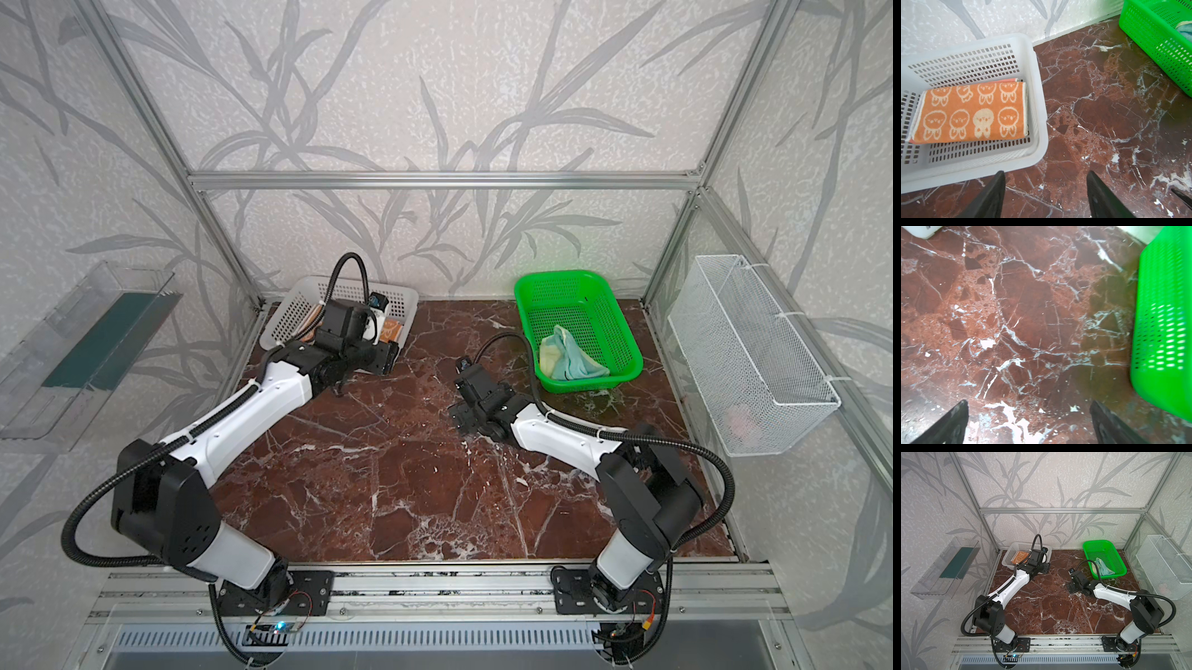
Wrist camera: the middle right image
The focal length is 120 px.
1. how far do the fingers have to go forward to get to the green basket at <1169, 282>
approx. 0.134 m
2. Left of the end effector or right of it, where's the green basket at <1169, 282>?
right
